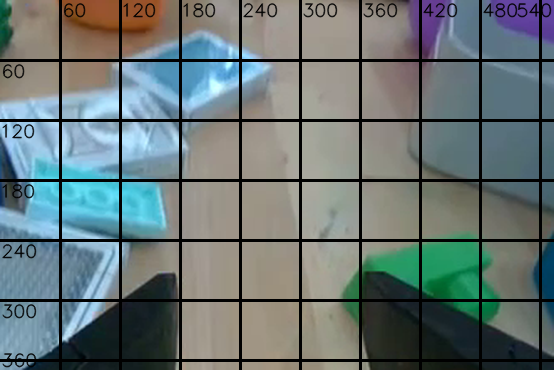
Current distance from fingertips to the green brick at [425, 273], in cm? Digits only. 15.4
